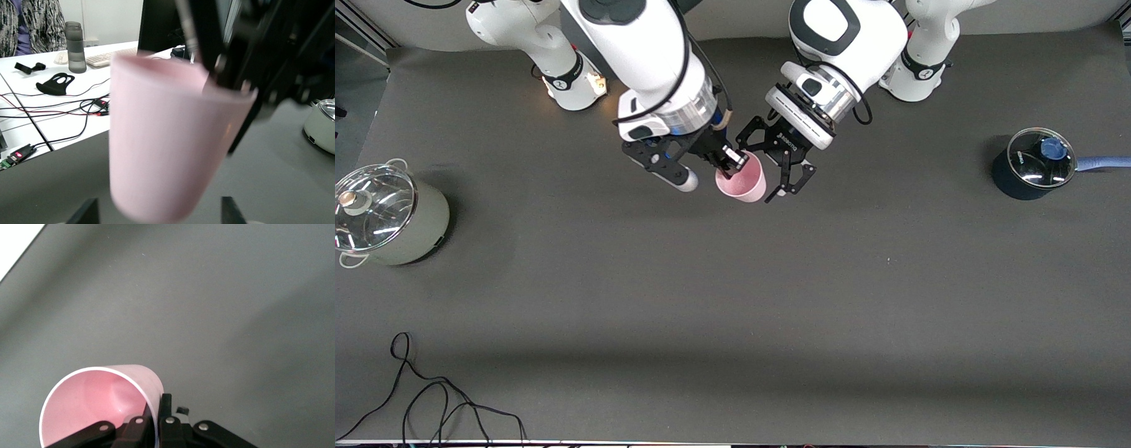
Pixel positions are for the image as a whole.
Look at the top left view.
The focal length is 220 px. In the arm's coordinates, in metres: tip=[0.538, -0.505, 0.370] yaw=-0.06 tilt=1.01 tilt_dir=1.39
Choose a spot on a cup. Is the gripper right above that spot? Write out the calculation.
Cup: pixel (173, 137)
Going straight down, the gripper lands at: (159, 216)
Offset right in the picture ≈ 0.000 m
Offset up in the picture ≈ 0.014 m
Picture right, in the arm's axes = (cos(yaw), sin(yaw)) = (cos(-0.06), sin(-0.06)) = (0.998, -0.060)
Picture up, in the arm's axes = (-sin(yaw), cos(yaw)) = (0.060, 0.998)
Move = offset right × picture right + offset up × picture up = 0.000 × (0.998, -0.060) + 0.014 × (0.060, 0.998) = (0.001, 0.014) m
New position = tip + move = (0.538, -0.505) + (0.001, 0.014) = (0.539, -0.491) m
Distance to move = √(0.001² + 0.014²) = 0.014 m
Lined up (within 0.02 m)? 0.014 < 0.02, so yes
